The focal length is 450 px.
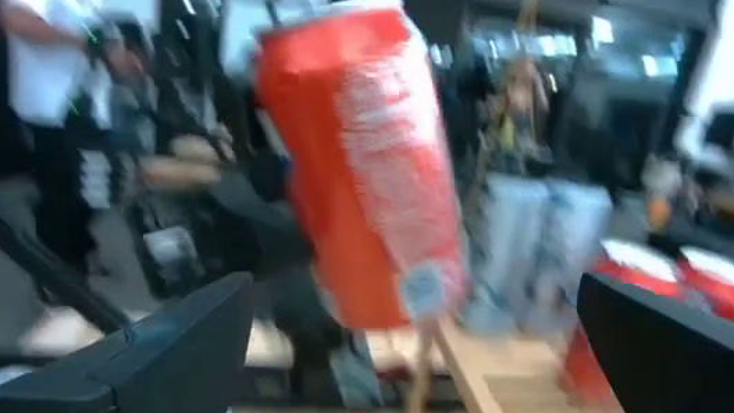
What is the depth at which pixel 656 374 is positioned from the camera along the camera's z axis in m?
0.079

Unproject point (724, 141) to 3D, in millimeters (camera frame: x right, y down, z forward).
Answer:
(2816, -515, 3421)

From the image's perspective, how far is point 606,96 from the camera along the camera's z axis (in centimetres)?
430.4

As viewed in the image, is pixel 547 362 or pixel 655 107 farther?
pixel 655 107

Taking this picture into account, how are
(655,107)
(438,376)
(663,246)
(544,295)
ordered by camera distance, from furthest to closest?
(655,107), (663,246), (438,376), (544,295)

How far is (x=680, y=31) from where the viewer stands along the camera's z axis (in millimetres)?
3969

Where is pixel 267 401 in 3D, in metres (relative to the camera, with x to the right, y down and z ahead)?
(-0.115, 0.226, 0.523)

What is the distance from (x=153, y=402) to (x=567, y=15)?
4.965m

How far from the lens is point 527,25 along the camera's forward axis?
165.34 inches

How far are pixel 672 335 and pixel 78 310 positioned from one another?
1.711ft

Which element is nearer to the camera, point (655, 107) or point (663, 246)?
point (663, 246)

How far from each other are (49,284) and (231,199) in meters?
0.325

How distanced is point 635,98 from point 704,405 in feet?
16.265

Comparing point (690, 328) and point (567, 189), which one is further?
point (567, 189)

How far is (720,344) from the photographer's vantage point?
6.6cm

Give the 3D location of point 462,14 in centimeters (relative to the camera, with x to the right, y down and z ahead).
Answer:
(86.8, -173.8, 410.0)

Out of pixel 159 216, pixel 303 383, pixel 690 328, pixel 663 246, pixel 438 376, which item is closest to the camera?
pixel 690 328

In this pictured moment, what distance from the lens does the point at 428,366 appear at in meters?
0.489

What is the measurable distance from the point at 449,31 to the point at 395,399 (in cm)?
411.2

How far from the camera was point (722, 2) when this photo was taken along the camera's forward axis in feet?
12.445

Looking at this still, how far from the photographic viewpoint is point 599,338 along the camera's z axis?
9.6 cm

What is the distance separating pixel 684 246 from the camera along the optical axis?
2941 millimetres

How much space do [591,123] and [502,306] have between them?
461.7cm
